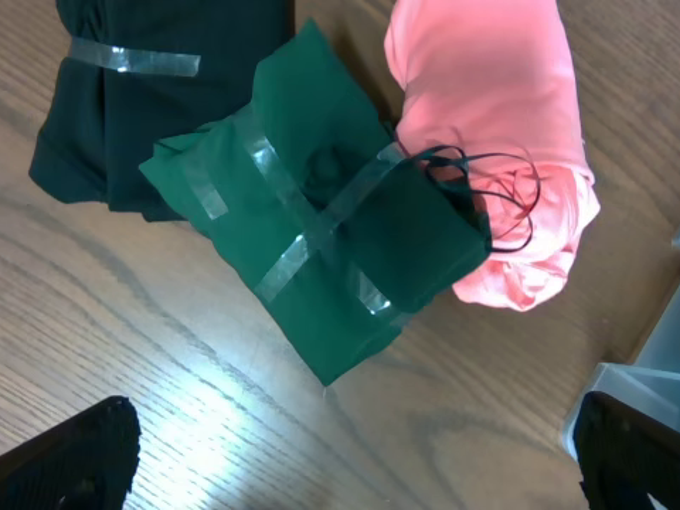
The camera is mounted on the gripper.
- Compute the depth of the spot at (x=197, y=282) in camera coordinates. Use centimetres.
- 31.0 cm.
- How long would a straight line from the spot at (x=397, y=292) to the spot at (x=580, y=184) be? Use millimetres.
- It comes to 135 mm.
